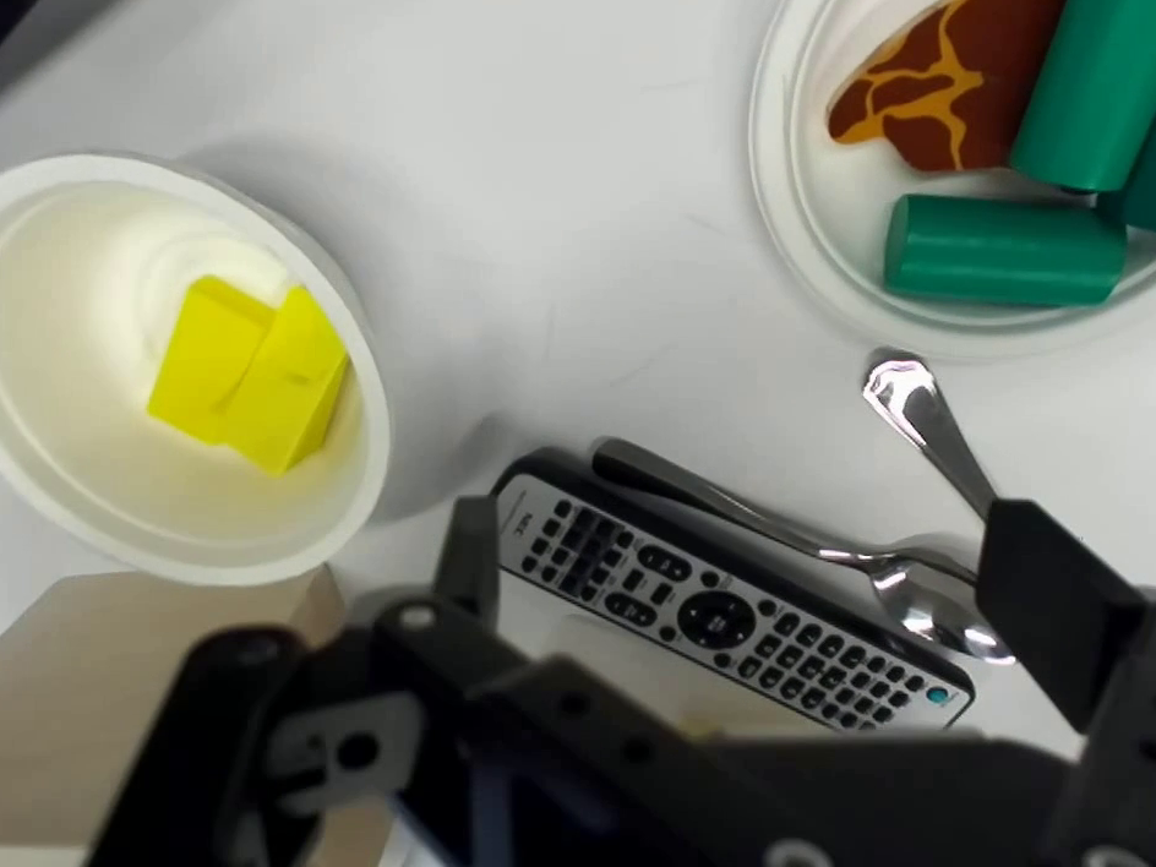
Estimate how far from the lens the spoon is. Roughly is fine. Tell me briefly. Answer: The depth of the spoon is 34 cm.
how far between the remote located at (719,621) and the white bowl located at (48,377)
Roughly is fine. Use a full sentence. Answer: The white bowl lies at a distance from the remote of about 26 cm.
How far is the plate located at (830,218) away from the fork located at (934,431)? Roughly is fine. Use a full sentence. Answer: The real-world distance between the plate and the fork is approximately 9 cm.
How far is the white table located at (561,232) from where the picture was taken? Roughly is fine. Use a full sentence. Answer: In this image, the depth of the white table is roughly 30 cm.
